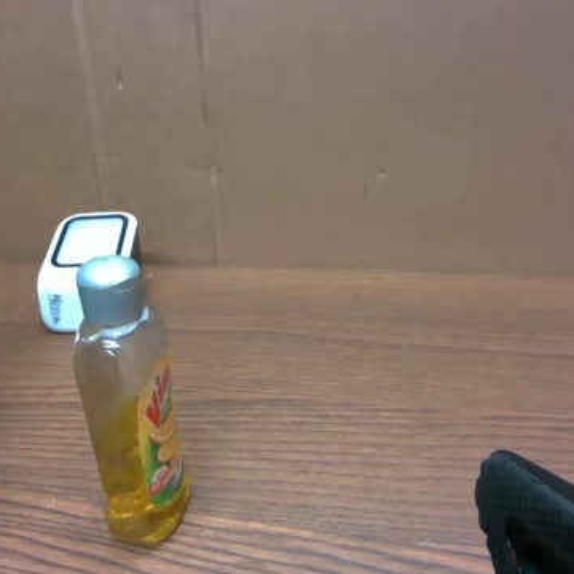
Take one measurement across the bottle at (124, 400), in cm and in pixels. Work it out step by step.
True size ≈ 4.5 cm
Opposite edges: (83, 407), (171, 393)
Size in pixels = √((171 − 83)² + (407 − 393)²) = 89 px
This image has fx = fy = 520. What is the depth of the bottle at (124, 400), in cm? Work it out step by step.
Depth = focal length × true size ÷ size in pixels = 520 × 4.5 ÷ 89 = 26.3 cm
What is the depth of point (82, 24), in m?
0.572
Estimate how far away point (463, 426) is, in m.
0.363
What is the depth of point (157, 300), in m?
0.577
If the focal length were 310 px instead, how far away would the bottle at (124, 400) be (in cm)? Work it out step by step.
Depth = focal length × true size ÷ size in pixels = 310 × 4.5 ÷ 89 = 15.7 cm
